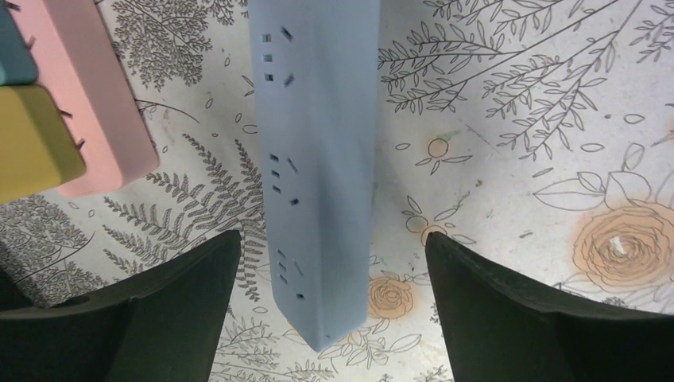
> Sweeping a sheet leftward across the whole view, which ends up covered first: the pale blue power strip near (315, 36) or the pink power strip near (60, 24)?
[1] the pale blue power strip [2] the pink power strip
[1] the pale blue power strip
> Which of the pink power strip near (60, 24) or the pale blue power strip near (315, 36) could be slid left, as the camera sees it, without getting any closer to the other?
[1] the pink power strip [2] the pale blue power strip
[1] the pink power strip
